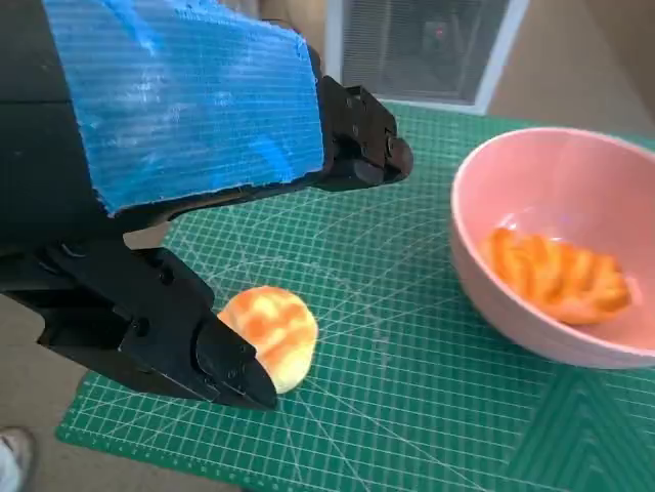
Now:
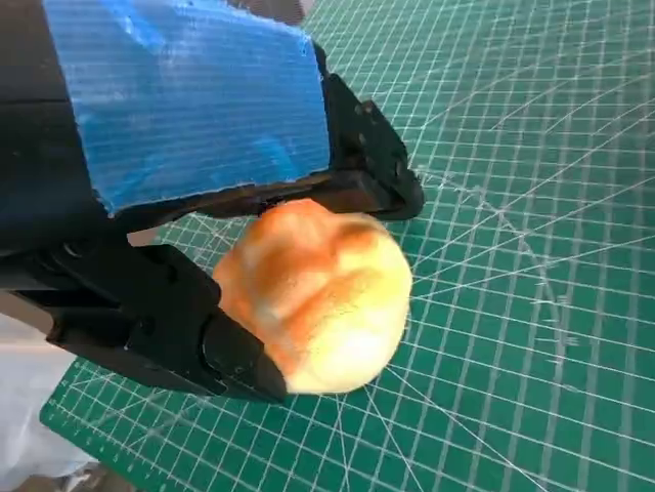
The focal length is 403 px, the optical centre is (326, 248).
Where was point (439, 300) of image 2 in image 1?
[329, 341]
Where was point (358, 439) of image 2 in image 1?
[293, 415]
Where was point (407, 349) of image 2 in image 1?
[315, 367]
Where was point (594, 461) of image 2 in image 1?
[396, 409]
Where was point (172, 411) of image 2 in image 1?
[171, 417]
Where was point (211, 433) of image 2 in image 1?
[203, 426]
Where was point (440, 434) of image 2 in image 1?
[332, 407]
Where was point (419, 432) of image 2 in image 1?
[323, 407]
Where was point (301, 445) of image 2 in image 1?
[261, 423]
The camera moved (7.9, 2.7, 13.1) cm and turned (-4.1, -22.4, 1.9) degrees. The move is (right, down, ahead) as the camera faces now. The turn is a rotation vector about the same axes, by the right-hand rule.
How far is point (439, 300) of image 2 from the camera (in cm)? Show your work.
Match in image 1: (329, 341)
Lens distortion: small
Corrected for the turn = (329, 341) rotated by (4.1, 22.4, -1.9) degrees = (497, 314)
Parallax in x = 497 - 439 = 58 px
Pixels from centre = 497 - 326 = 171 px
Depth = (focal length * move right - pixels from centre * move ahead) / parallax = (403 * 7.9 - 171 * 13.1) / 58 = (3183.7 - 2240.1) / 58 = 943.6 / 58 = 16.3 cm
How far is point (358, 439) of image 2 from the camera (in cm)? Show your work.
Match in image 1: (293, 415)
Lens distortion: small
Corrected for the turn = (293, 415) rotated by (4.1, 22.4, -1.9) degrees = (459, 387)
Parallax in x = 459 - 358 = 101 px
Pixels from centre = 459 - 326 = 133 px
Depth = (focal length * move right - pixels from centre * move ahead) / parallax = (403 * 7.9 - 133 * 13.1) / 101 = (3183.7 - 1742.3) / 101 = 1441.4 / 101 = 14.3 cm
